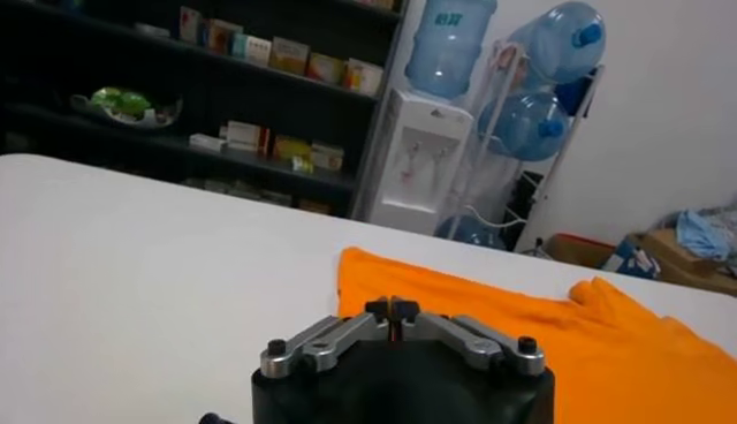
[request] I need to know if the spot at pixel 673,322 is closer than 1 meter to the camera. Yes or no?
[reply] Yes
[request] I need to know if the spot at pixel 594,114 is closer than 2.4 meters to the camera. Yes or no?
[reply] Yes
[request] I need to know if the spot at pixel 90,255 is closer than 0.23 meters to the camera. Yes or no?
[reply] No
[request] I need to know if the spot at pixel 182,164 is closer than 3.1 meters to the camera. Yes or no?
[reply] Yes
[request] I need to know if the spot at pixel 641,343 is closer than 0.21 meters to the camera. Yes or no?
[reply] No
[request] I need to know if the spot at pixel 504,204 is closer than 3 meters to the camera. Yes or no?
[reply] Yes
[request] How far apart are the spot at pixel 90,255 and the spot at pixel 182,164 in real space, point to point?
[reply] About 1.58 meters apart.
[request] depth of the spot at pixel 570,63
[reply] It's roughly 1.36 meters from the lens.
